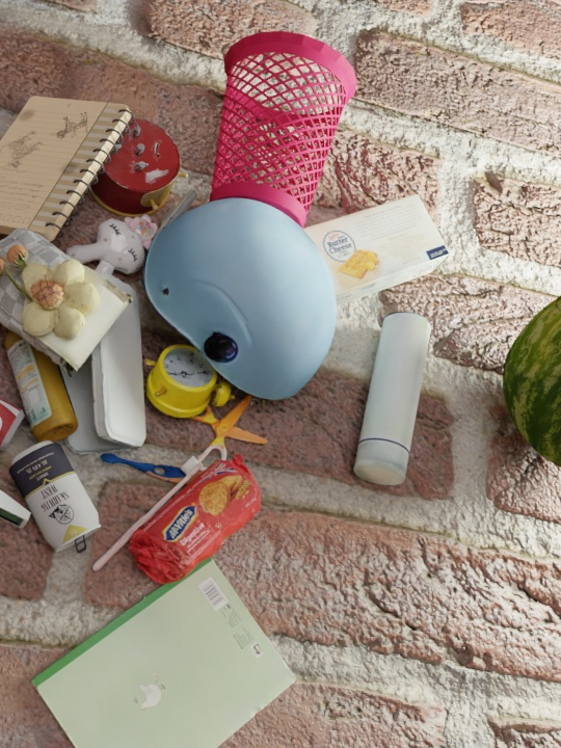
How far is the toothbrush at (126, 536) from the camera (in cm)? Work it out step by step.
Edge pixels: (199, 460), (91, 568)
Physical size across the view ~ 17.9 cm
Size in pixels = sqrt((199 - 91)**2 + (568 - 460)**2) = 153 px
Focal length ~ 950 px
Depth = focal length * physical size / size in pixels = 950 * 17.9 / 153 = 111.1 cm
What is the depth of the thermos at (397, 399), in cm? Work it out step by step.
Edge pixels: (410, 312), (377, 484)
Physical size across the view ~ 23.0 cm
Size in pixels = sqrt((410 - 377)**2 + (484 - 312)**2) = 175 px
Depth = focal length * physical size / size in pixels = 950 * 23.0 / 175 = 124.9 cm
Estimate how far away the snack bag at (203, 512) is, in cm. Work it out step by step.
Edge pixels: (142, 572), (250, 471)
Physical size across the view ~ 17.1 cm
Size in pixels = sqrt((250 - 142)**2 + (572 - 471)**2) = 148 px
Depth = focal length * physical size / size in pixels = 950 * 17.1 / 148 = 109.8 cm
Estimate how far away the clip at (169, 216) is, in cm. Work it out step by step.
Edge pixels: (196, 191), (144, 245)
Physical size across the view ~ 9.9 cm
Size in pixels = sqrt((196 - 144)**2 + (245 - 191)**2) = 75 px
Depth = focal length * physical size / size in pixels = 950 * 9.9 / 75 = 125.4 cm
